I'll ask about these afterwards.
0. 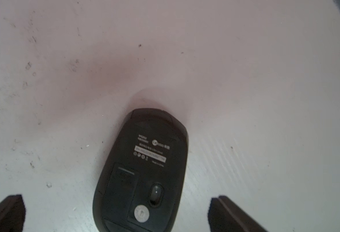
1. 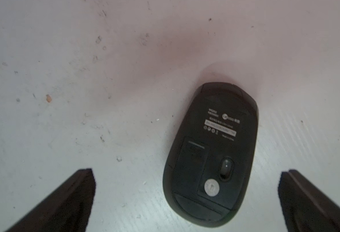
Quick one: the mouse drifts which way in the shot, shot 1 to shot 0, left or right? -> Left
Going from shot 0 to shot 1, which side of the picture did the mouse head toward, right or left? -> Right
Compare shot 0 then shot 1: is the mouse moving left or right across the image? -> Right
